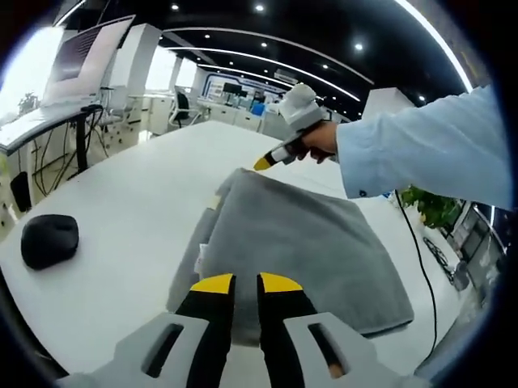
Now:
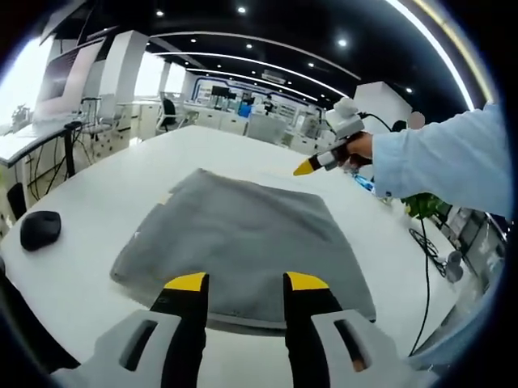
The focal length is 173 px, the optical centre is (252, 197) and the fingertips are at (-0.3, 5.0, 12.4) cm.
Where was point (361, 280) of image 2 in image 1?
[399, 286]
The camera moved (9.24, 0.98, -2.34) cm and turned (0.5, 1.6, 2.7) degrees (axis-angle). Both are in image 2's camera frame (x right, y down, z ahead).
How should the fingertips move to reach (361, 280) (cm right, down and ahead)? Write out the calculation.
Same point in image 1: (399, 286)
Lens distortion: too large to triangulate
Depth ≈ 23.6 cm
Right of the camera ≈ 19.4 cm
Down from the camera ≈ 14.7 cm
Offset = (right, down, depth) - fingertips = (19.4, 14.7, 23.6) - (-0.3, 5.0, 12.4) = (19.7, 9.7, 11.2) cm
Would the fingertips close on that exact spot? no
